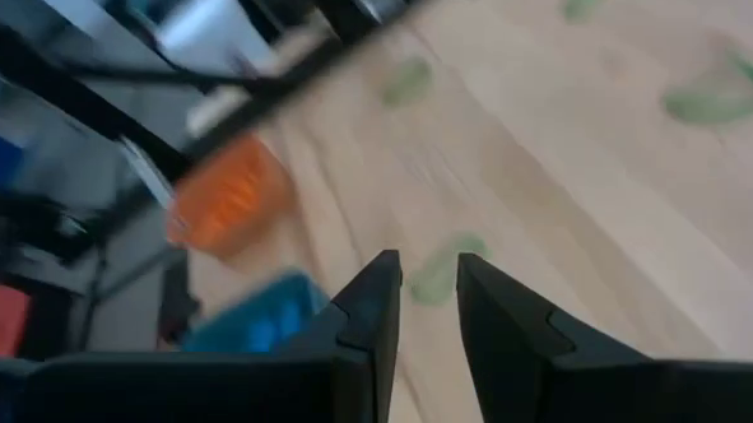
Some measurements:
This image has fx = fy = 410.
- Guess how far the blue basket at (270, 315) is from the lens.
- 37.9 cm
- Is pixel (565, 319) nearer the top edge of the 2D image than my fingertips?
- no
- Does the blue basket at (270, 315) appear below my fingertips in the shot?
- yes
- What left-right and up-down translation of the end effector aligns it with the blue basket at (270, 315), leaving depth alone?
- left by 12.2 cm / down by 18.0 cm
